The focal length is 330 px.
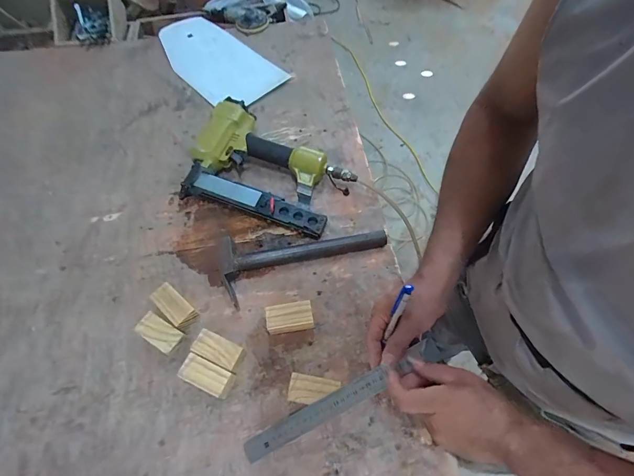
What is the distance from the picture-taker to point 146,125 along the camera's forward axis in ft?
2.485

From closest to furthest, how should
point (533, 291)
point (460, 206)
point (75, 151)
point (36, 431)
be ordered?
point (533, 291)
point (460, 206)
point (36, 431)
point (75, 151)

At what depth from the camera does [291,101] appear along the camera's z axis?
0.799 meters

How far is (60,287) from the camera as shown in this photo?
1.887 feet

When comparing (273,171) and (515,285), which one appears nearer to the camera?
(515,285)

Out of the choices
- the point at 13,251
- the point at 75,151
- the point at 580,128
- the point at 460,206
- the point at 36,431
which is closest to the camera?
the point at 580,128

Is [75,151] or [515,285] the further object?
[75,151]

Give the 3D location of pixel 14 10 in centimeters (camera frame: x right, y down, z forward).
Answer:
(-114.6, -86.2, 126.9)

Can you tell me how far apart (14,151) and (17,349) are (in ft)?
1.481

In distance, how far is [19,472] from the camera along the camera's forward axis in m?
0.449

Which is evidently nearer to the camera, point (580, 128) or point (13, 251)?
point (580, 128)

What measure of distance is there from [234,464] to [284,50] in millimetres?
898

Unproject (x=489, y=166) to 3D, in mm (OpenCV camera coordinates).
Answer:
(202, -83, 393)

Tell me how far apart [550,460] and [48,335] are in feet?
2.231

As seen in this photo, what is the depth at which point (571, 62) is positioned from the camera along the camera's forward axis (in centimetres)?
21.8

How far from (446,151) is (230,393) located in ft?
5.270

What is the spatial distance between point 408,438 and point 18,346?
613 millimetres

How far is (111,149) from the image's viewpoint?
0.729m

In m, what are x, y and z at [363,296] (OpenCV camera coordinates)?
(0.079, 0.100, 0.567)

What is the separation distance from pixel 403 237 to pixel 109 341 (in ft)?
3.776

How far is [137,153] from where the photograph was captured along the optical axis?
0.720m

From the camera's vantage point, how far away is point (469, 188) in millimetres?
396

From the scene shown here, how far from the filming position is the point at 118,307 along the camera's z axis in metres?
0.561
